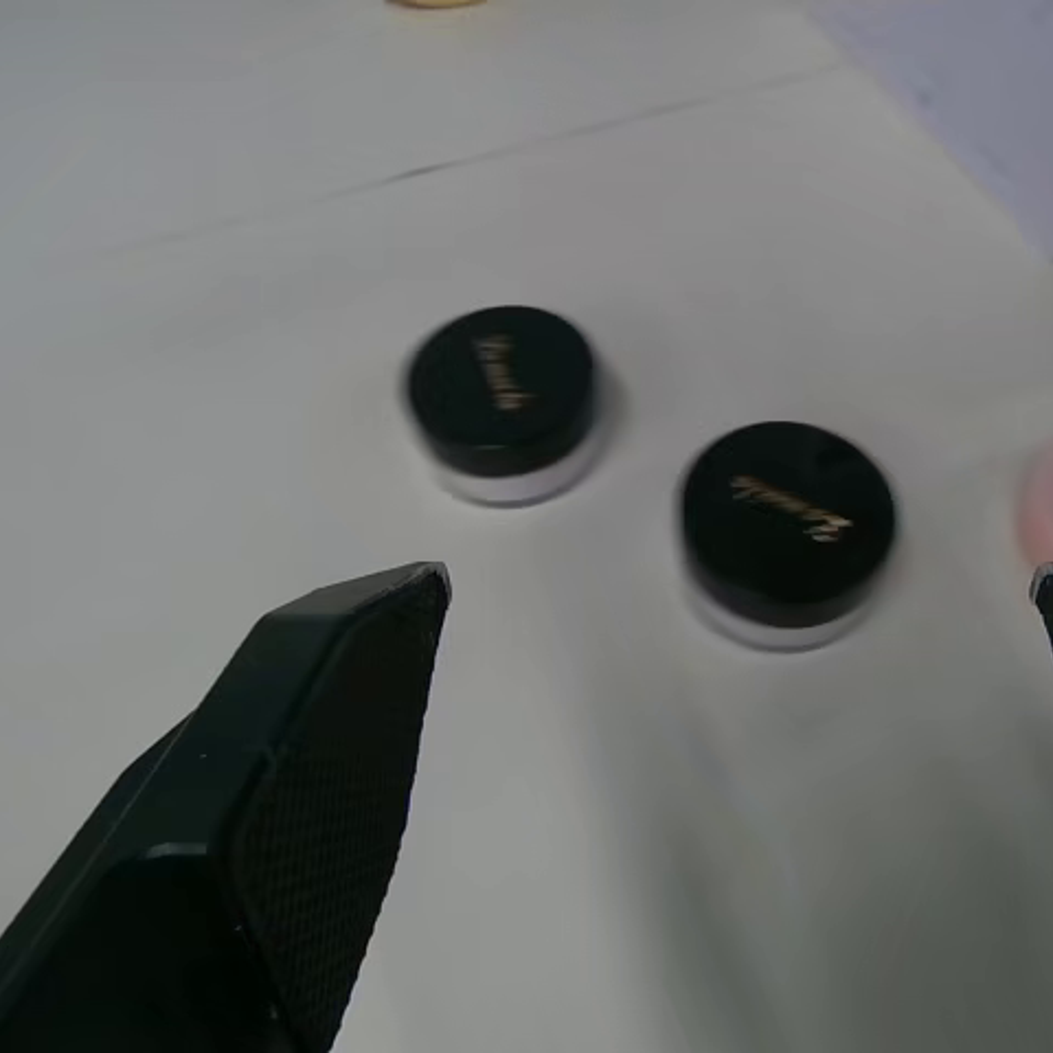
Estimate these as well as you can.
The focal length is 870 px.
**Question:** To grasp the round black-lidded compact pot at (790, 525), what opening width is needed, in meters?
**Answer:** Around 0.048 m

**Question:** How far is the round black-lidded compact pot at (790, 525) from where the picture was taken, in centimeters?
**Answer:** Around 19.6 cm

